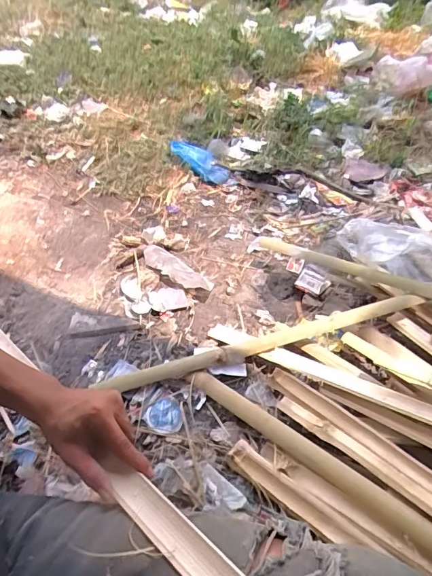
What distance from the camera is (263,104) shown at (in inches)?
66.53

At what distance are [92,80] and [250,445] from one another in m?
1.644

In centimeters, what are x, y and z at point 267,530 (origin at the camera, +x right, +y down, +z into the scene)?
(5.0, 23.1, 40.6)

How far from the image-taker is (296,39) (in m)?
2.060

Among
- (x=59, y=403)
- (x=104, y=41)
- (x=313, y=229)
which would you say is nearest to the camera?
(x=59, y=403)

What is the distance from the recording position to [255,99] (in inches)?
66.53

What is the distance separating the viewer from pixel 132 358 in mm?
872

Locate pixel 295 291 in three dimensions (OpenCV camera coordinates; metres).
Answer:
(0.191, 0.007, 1.028)

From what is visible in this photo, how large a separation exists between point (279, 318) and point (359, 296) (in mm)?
206

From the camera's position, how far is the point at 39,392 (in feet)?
1.555

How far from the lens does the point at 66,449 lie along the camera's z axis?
45.1 cm

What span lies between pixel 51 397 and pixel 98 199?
2.850 ft

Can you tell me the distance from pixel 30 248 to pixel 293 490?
32.41 inches

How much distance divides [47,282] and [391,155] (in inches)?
47.85

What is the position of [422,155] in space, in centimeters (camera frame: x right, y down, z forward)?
(73.7, -47.3, 151.4)

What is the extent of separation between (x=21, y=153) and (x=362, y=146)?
1.159 meters

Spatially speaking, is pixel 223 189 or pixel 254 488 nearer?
pixel 254 488

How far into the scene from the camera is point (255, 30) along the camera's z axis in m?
2.198

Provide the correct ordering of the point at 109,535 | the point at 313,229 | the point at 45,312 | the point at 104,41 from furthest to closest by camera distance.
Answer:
the point at 104,41 > the point at 313,229 > the point at 45,312 > the point at 109,535

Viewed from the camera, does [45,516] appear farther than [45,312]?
No

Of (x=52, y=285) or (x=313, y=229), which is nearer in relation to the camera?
(x=52, y=285)

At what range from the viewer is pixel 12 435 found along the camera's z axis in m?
0.760

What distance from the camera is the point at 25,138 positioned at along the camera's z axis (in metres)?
1.478
